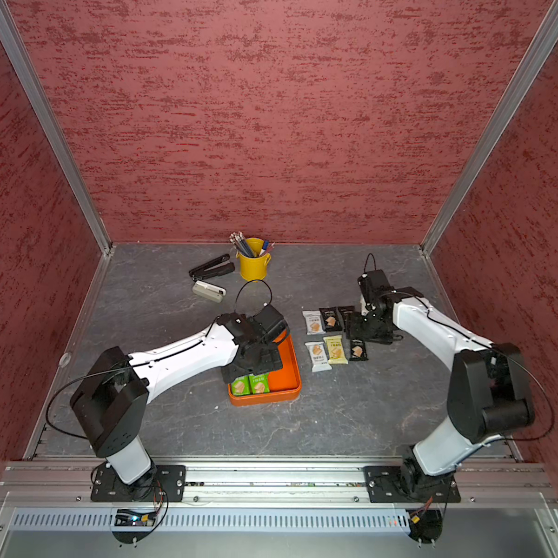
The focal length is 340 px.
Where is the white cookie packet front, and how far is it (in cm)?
(317, 354), 94.7 cm
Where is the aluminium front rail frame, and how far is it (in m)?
(250, 509), 0.768 m
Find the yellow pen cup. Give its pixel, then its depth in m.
(253, 267), 1.099 m
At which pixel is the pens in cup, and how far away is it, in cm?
(237, 238), 101.3 cm
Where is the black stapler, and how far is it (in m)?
(222, 264), 1.142 m
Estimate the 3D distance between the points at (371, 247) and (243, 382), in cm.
70.4
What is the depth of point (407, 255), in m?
1.211
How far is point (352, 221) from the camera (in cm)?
120.2
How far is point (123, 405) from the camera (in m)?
0.435
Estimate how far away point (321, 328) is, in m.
0.999
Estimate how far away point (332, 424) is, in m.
0.844
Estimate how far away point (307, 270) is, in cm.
116.9
